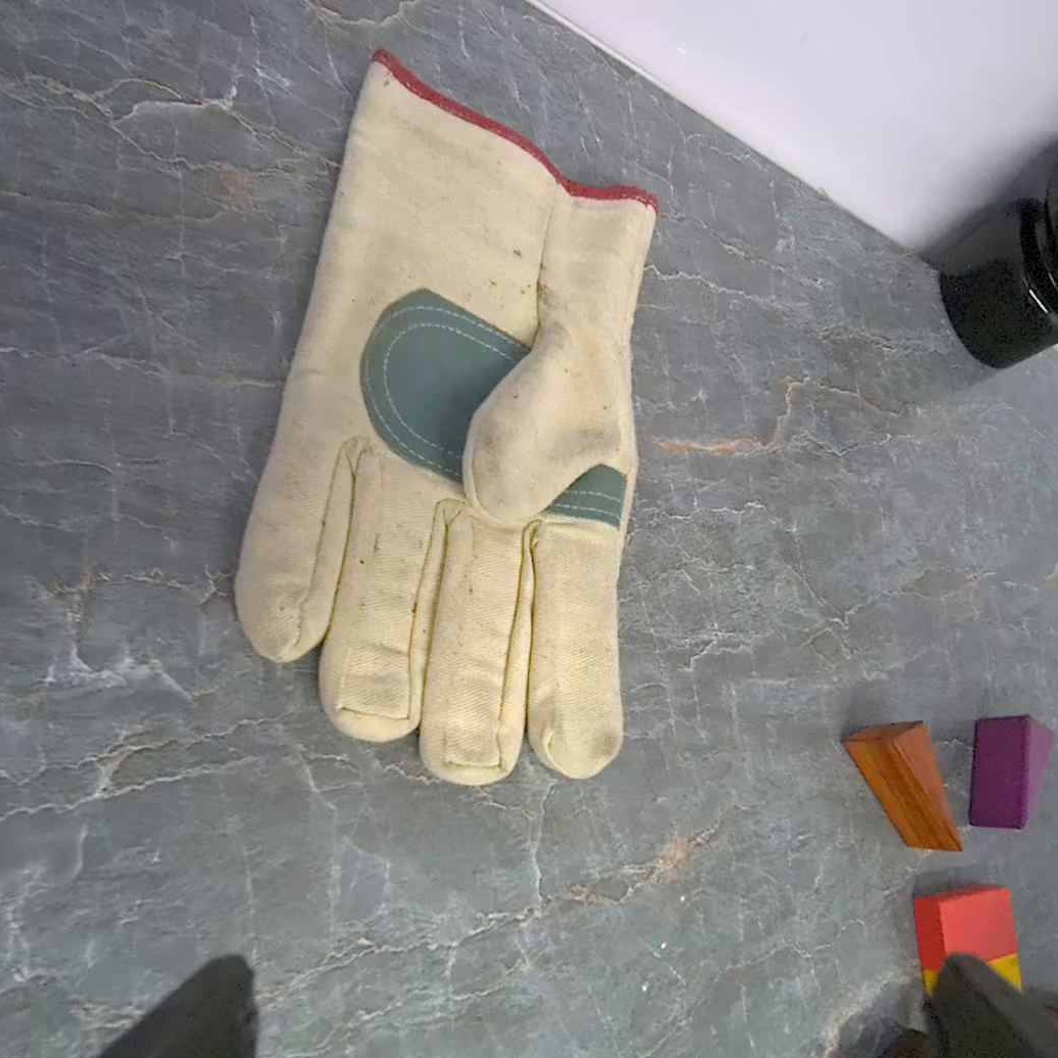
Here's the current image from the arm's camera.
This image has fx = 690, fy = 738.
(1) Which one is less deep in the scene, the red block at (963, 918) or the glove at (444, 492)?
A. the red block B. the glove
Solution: B
